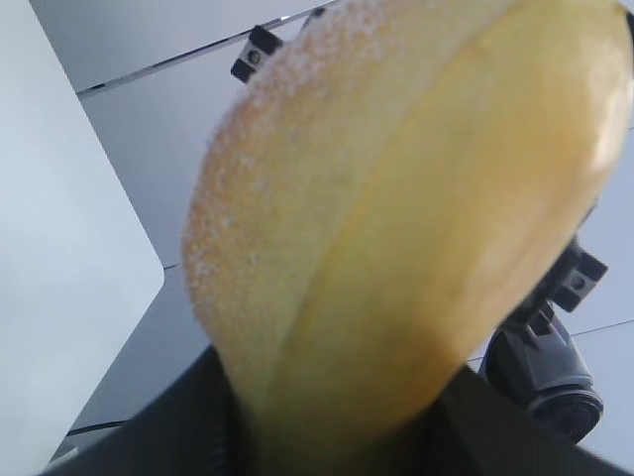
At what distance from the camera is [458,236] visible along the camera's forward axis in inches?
2.77

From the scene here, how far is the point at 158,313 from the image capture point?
42.20 inches

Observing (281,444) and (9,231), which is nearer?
(281,444)

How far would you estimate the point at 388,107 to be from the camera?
0.224ft

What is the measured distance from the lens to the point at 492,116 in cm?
6.8

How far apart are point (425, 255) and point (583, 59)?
3.6cm

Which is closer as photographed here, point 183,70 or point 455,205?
point 455,205

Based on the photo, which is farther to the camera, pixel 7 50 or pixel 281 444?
pixel 7 50

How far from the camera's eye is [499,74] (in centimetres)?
6.7

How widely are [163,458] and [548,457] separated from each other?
1.95 inches

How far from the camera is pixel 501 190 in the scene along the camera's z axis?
0.070 m

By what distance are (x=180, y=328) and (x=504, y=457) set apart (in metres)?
1.097

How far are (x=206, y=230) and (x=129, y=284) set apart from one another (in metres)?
0.621

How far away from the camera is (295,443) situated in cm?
8.1

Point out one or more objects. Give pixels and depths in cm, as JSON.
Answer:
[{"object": "bun", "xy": [397, 218], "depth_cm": 6.9}]

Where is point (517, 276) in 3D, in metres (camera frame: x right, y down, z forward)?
(0.031, 0.008, 0.076)

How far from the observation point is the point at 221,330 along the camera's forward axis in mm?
83

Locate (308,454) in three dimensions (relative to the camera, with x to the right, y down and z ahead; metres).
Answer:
(-0.002, 0.039, 0.082)
